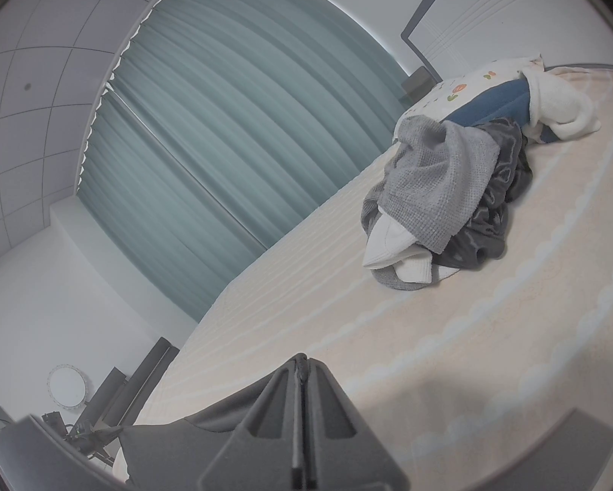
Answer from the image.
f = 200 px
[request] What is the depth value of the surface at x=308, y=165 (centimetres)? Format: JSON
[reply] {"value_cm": 139}
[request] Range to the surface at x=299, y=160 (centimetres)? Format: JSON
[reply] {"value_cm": 138}
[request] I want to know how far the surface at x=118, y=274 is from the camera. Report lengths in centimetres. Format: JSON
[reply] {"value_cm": 174}
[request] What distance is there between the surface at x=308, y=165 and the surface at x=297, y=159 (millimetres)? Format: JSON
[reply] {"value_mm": 95}
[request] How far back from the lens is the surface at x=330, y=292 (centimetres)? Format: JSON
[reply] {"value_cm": 34}
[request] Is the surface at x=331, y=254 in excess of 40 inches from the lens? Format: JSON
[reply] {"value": false}
